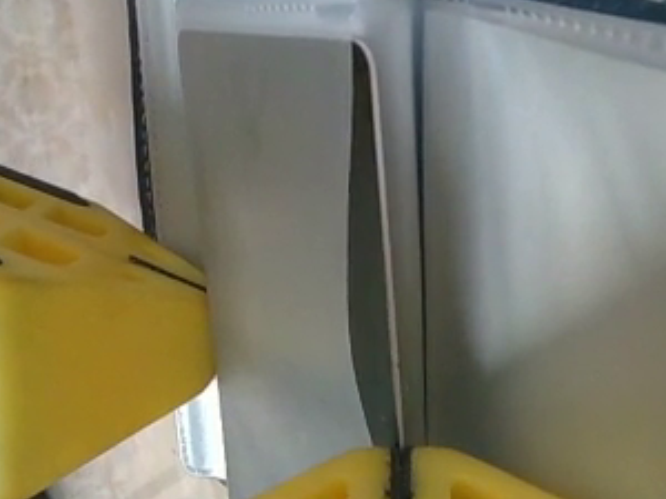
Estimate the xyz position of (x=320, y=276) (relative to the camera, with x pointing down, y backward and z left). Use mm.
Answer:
(3, -118, 1)

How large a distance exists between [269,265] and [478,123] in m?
0.05

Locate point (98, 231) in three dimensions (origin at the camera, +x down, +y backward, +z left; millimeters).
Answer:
(-3, -149, 39)

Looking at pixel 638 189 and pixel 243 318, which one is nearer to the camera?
pixel 638 189

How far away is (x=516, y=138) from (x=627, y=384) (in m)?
0.03

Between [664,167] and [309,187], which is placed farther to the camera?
[309,187]

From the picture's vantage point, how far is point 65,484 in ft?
1.30

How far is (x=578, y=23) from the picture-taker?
75 mm

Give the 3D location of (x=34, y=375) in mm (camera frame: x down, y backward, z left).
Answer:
(16, -121, 39)

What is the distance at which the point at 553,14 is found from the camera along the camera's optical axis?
78 millimetres

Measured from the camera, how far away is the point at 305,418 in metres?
0.13

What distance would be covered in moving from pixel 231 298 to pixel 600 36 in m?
0.08

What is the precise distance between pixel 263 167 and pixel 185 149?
0.03 meters

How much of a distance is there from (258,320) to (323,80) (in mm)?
44

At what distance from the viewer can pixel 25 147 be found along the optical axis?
350mm

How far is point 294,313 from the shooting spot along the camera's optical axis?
126 mm

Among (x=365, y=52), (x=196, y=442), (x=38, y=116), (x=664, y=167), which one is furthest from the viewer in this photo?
(x=38, y=116)

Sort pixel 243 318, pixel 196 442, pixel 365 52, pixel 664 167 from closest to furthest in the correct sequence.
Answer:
1. pixel 664 167
2. pixel 365 52
3. pixel 243 318
4. pixel 196 442

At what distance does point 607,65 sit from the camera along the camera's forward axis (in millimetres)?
73

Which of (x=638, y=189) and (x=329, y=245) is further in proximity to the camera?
(x=329, y=245)

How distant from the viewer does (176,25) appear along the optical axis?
0.473 feet

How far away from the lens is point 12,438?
121mm

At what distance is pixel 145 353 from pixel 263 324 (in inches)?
0.71
